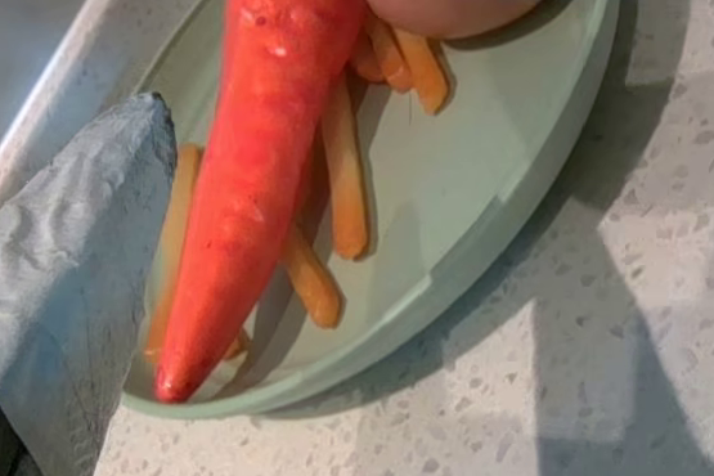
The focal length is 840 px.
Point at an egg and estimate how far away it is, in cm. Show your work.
Location: (445, 14)
Opposite edges: (370, 5), (514, 19)
Span in the image = √((514 - 370)² + (19 - 5)²) = 145 px
Actual span ≈ 4.0 cm
Distance from the camera = focal length · actual span / span in the image = 840 · 4.0 / 145 = 23.2 cm
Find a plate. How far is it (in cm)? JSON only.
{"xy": [462, 162], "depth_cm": 21.7}
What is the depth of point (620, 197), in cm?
18.4
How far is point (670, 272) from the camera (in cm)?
16.6
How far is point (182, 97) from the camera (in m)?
0.323
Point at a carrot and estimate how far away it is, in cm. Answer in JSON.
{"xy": [296, 8], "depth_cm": 23.5}
